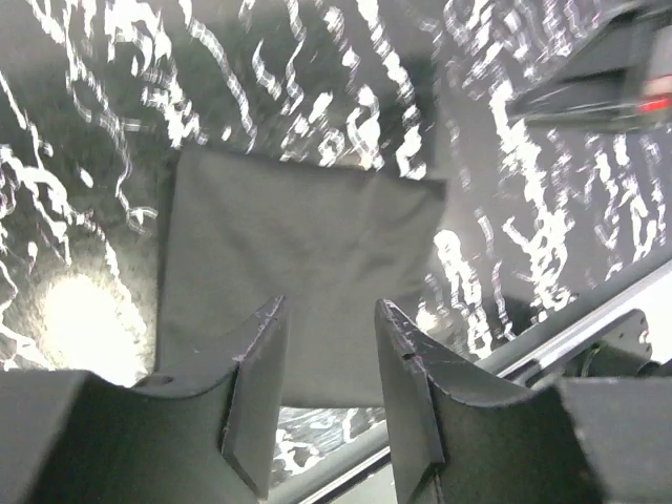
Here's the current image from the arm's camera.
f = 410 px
1. Along the gripper's pointing direction, how far is the fingertip plane from the black cloth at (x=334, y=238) (centimetres)? Leave out the unit.
15.8
